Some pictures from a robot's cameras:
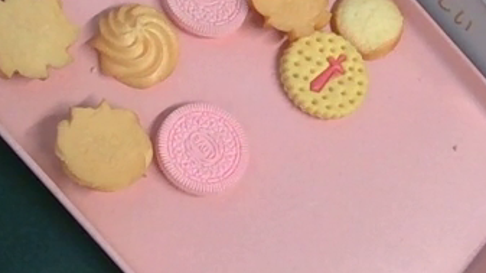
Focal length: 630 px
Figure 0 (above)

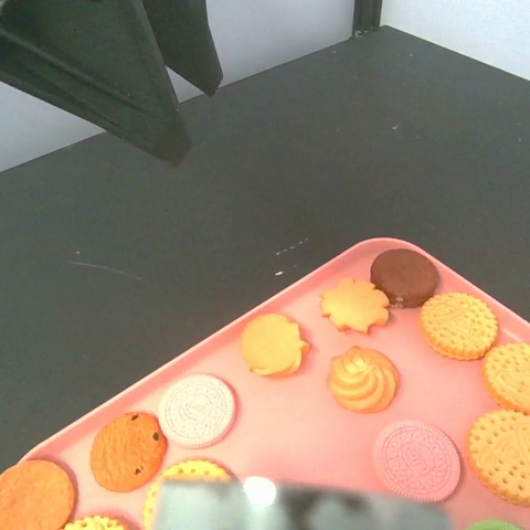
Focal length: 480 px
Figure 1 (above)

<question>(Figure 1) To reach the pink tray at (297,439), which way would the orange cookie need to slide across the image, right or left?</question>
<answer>right</answer>
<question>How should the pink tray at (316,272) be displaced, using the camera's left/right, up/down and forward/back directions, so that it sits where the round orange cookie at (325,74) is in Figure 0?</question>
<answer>right 0.8 cm, then up 9.8 cm, then forward 2.4 cm</answer>
